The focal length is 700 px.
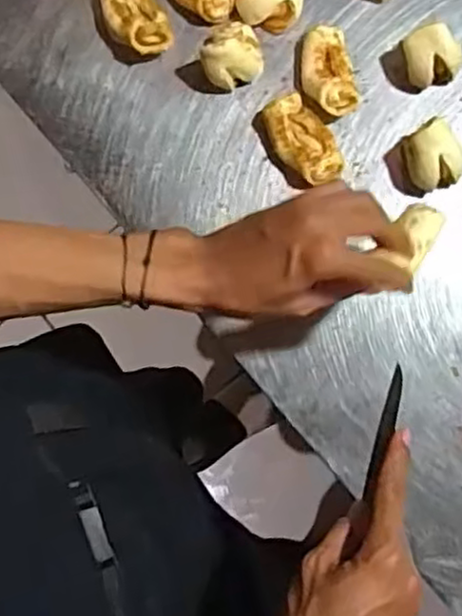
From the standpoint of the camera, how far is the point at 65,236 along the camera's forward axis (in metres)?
0.460

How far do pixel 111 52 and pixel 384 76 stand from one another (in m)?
0.265

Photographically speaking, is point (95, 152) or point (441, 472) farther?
point (95, 152)

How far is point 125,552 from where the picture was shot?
457mm

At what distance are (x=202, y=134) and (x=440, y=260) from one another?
0.249 m

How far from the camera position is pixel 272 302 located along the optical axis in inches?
18.28

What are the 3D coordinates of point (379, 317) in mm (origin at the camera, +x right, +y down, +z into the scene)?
(132, 7, 612)

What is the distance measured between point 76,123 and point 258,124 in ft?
0.561

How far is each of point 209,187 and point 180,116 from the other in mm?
75

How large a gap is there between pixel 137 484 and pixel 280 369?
0.170m

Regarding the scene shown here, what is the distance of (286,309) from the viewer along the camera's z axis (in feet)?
1.569

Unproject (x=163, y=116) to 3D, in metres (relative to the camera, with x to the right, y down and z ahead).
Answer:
(-0.063, -0.182, 0.659)

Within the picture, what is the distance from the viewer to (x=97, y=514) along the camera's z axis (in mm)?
443

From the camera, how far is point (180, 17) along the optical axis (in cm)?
67.2

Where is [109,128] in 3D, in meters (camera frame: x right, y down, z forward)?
(-0.112, -0.170, 0.664)

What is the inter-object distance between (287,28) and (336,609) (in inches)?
19.71

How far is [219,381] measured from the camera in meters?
1.395

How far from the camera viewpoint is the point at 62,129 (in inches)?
26.34

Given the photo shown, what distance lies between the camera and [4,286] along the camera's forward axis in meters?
0.443
